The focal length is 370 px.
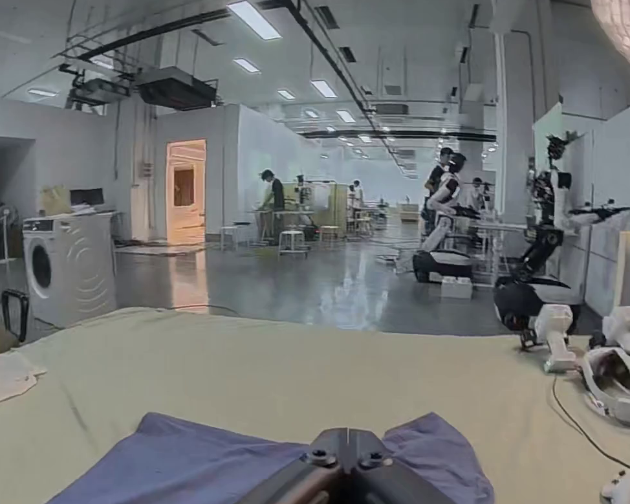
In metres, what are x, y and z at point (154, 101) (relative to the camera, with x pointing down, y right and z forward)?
(-3.140, -3.386, 6.863)

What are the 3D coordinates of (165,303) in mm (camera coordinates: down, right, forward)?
(476, -1435, 3316)

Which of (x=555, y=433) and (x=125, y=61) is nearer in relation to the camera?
(x=555, y=433)

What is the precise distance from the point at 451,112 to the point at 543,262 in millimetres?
6075

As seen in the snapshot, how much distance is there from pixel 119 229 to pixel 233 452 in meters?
8.11

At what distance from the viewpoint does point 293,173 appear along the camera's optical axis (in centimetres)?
771.9

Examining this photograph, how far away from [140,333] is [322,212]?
246.40 inches

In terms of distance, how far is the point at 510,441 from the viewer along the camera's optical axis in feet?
1.84

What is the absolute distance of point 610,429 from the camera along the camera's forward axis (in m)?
0.52

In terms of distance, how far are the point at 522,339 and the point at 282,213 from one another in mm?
6254

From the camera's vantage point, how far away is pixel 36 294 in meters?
2.44

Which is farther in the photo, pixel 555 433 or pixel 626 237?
pixel 626 237

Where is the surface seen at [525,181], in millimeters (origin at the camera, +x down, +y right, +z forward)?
(-1190, 3378, 5235)

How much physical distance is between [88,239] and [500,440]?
288.8 cm

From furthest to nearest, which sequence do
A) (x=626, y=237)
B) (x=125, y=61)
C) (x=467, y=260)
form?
1. (x=125, y=61)
2. (x=467, y=260)
3. (x=626, y=237)

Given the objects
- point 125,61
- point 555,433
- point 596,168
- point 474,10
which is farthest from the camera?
point 125,61

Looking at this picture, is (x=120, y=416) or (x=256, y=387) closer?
(x=120, y=416)

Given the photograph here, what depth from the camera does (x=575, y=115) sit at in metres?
6.15

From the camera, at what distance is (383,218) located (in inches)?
289.39

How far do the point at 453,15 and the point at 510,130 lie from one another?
2.97 meters

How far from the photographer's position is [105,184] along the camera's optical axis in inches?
290.38

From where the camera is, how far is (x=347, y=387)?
2.704 feet

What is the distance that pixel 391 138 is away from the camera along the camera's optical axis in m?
7.54
